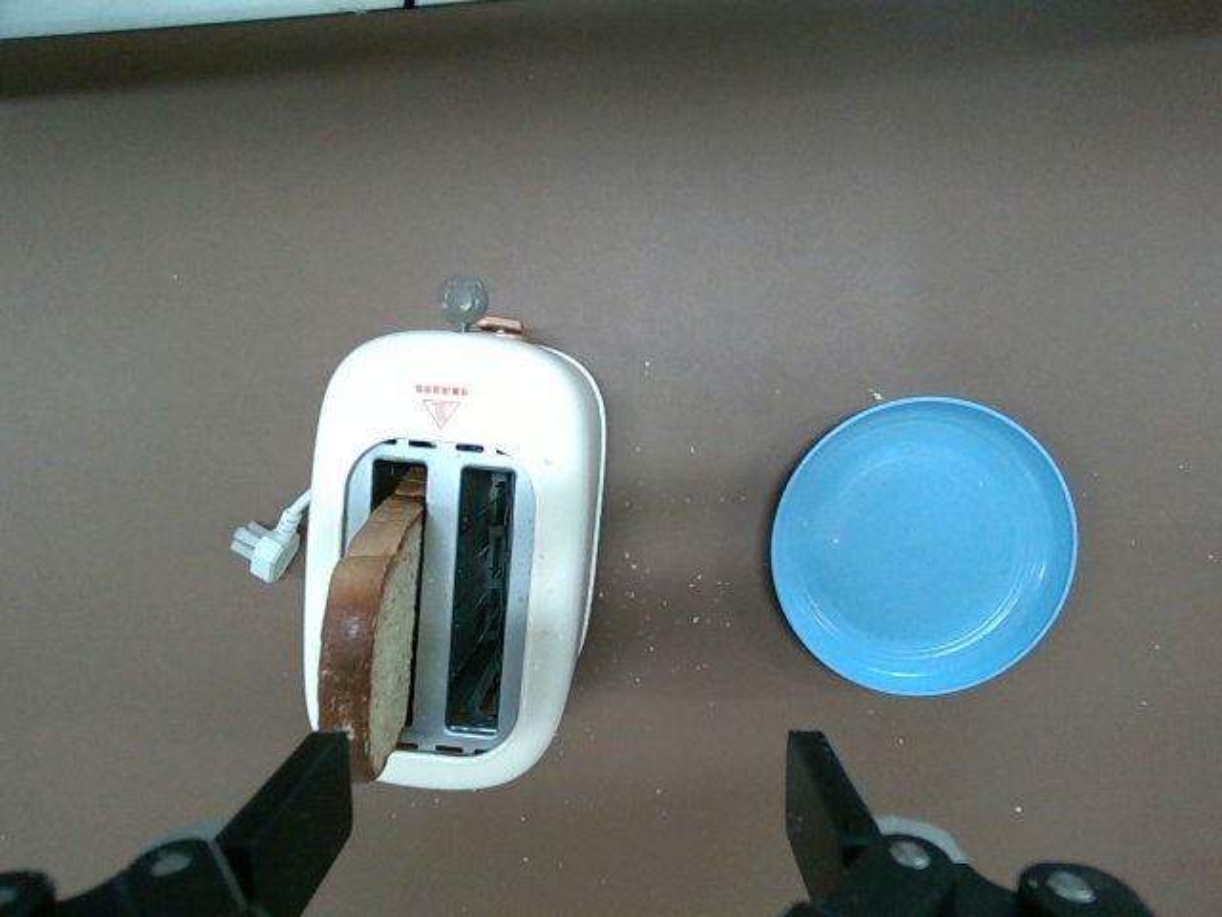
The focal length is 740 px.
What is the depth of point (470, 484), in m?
0.35
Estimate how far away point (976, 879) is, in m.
0.11
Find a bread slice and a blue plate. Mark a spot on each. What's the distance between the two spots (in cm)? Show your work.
Bread slice: at (375, 581), depth ≈ 27.9 cm
Blue plate: at (927, 524), depth ≈ 49.3 cm
Difference across the image ≈ 29.9 cm
Depth difference = 49.3 - 27.9 = 21.4 cm
Total distance = √(difference across the image² + depth difference²) = √(29.9² + 21.4²) = 36.8 cm
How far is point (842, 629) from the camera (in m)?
0.50
